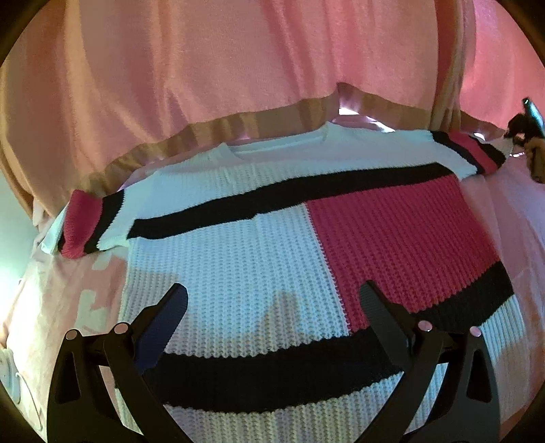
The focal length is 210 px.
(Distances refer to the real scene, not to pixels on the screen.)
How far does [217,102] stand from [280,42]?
0.15m

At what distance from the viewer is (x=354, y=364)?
4.56 inches

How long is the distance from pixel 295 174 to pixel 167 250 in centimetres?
18.5

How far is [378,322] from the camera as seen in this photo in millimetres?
83

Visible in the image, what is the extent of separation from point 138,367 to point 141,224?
24.2 cm

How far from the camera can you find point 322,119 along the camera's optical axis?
1.215 feet

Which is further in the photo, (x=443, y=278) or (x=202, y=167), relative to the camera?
(x=202, y=167)

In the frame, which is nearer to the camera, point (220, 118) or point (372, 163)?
point (372, 163)

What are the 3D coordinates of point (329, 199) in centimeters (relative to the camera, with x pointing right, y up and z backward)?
(6.6, 2.7, -23.2)

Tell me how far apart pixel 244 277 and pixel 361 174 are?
197 millimetres

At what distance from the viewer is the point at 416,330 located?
6.1cm

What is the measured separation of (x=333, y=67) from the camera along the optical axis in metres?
0.30

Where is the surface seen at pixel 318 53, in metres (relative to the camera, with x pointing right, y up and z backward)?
(0.080, 0.288, -0.263)

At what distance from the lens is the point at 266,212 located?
0.23 meters

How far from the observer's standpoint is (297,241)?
19.9cm

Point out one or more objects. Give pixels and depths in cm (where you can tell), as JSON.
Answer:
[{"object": "pink sheet", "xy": [68, 300]}, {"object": "knitted sweater", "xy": [259, 245], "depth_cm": 20.4}]

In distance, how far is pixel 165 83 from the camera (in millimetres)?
252
